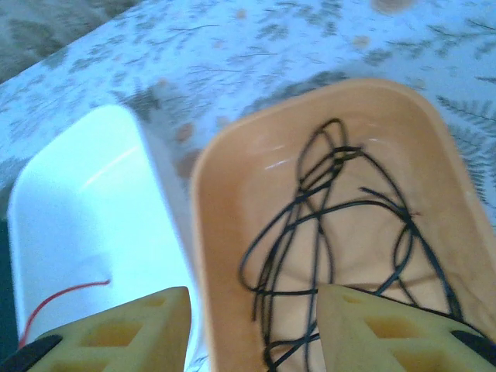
1. gripper to the white tray at <97, 215>: go left or go right? Use a full sentence.
To grasp the white tray at <97, 215>, the jaws have to slide left.
2. How far left/right must the TCP travel to sit in line with the orange tray at <243, 174>? Use a full sentence.
The TCP must translate sideways to align with the orange tray at <243, 174>, by 6 millimetres left.
3. What's the approach-axis offset to the orange tray at <243, 174> from the fingertips? Use a full sentence.
The fingertips would come level with the orange tray at <243, 174> after a forward move of 176 millimetres.
4. distance from camera to the white tray at <97, 215>? Use a full sentence.
The camera is separated from the white tray at <97, 215> by 329 millimetres.
